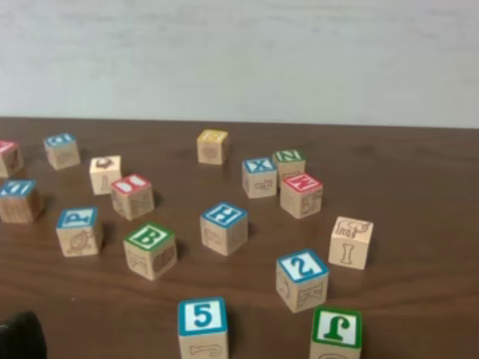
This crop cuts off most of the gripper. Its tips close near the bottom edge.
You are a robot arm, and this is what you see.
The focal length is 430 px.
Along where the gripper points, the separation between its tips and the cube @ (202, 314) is fifteen centimetres.
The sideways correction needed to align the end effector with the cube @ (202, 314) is four centimetres left.
